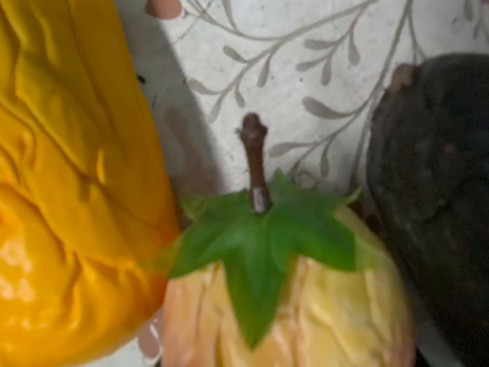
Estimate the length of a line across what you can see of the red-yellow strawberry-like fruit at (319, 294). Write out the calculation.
Real span ≈ 4.2 cm
Edge pixels: (166, 294), (404, 294)
Span in pixels = 404 - 166 = 238 px
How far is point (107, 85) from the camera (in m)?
0.09
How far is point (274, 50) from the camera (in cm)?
10.4
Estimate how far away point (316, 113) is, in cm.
10.4
